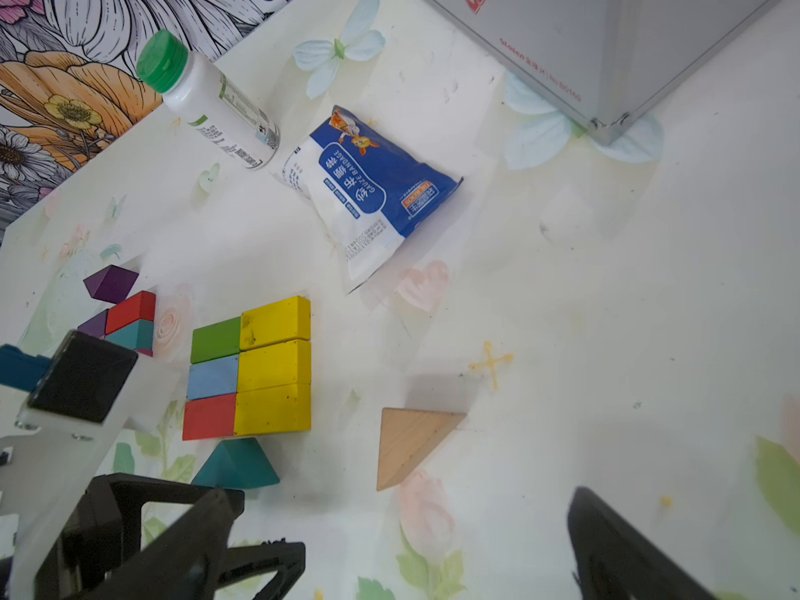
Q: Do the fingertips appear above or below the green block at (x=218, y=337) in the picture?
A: below
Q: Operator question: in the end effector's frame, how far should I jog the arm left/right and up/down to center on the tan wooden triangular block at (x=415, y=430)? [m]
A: right: 0.008 / down: 0.049
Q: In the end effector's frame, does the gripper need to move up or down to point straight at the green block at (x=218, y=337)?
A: down
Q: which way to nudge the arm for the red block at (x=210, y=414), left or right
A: left
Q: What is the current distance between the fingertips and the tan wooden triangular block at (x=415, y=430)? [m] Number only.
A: 0.089
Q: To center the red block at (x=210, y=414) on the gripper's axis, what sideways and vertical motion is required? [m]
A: left: 0.152 / down: 0.107
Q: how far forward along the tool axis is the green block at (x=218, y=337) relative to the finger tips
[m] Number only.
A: 0.188
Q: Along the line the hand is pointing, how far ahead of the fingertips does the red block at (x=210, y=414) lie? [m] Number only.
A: 0.148
